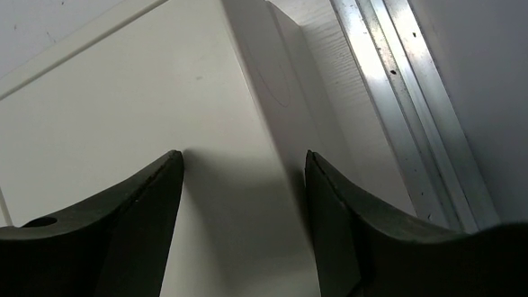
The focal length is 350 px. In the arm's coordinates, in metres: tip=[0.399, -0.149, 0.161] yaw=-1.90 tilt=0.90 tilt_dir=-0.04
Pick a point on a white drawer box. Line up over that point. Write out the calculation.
White drawer box: at (193, 67)
Where the gripper would land: (244, 159)
Offset right in the image ~ -0.018 m
Offset up in the image ~ 0.038 m
Image right, in the arm's axes = (cos(yaw), sin(yaw)) = (cos(-1.90), sin(-1.90)) = (-0.323, -0.946)
Image up, in the arm's axes = (-sin(yaw), cos(yaw)) = (0.946, -0.323)
Move = offset right * image right + offset up * image up = -0.018 * (-0.323, -0.946) + 0.038 * (0.946, -0.323) = (0.042, 0.005) m
Goal = tip + move = (0.399, -0.149) + (0.042, 0.005) = (0.441, -0.144) m
Distance to move = sqrt(0.042**2 + 0.005**2) = 0.042 m
Lined up before moving (within 0.02 m)? 0.042 >= 0.02, so no
